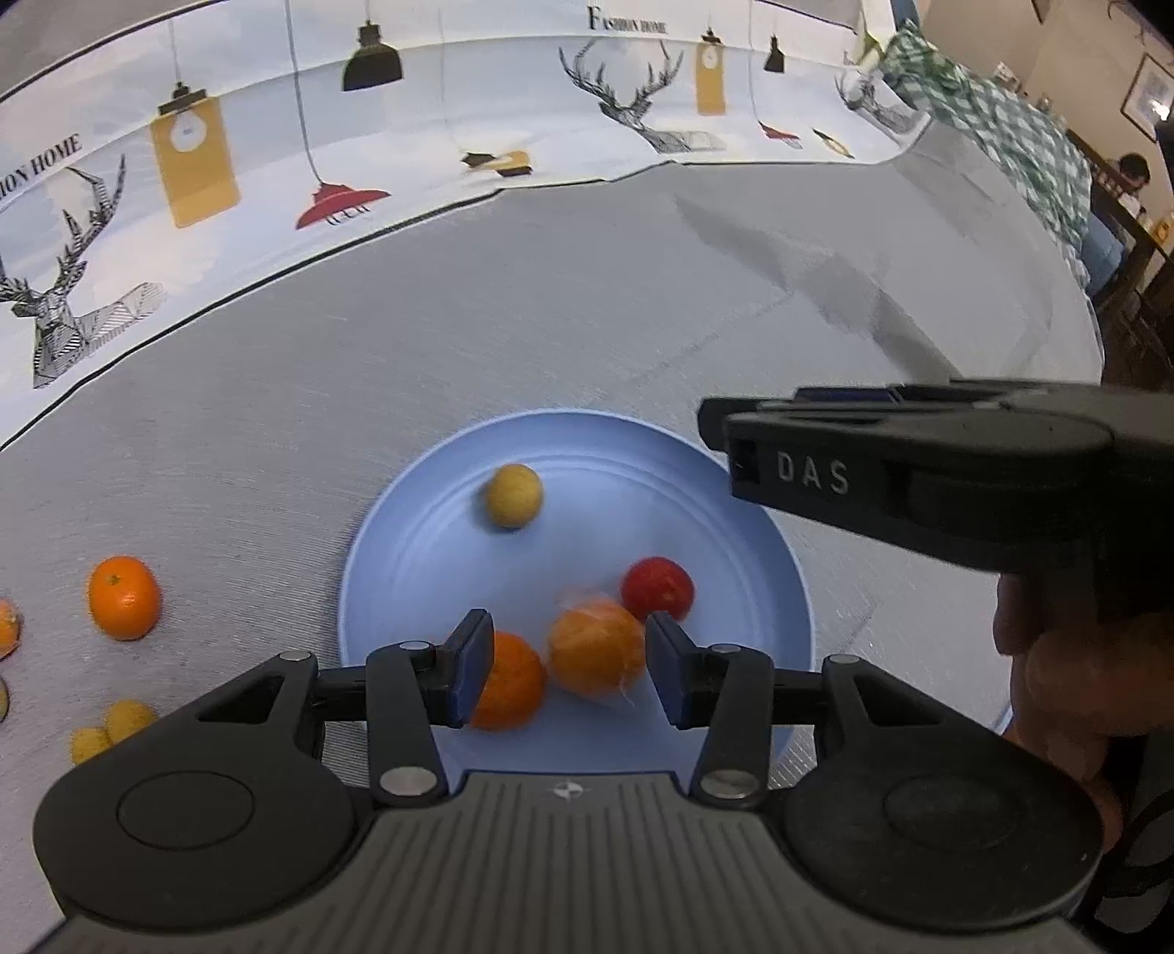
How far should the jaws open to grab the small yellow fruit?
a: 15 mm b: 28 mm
b: 28 mm

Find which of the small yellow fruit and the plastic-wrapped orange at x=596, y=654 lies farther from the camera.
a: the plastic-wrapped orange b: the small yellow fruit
b: the small yellow fruit

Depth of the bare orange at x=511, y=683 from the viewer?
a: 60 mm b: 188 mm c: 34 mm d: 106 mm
b: 188 mm

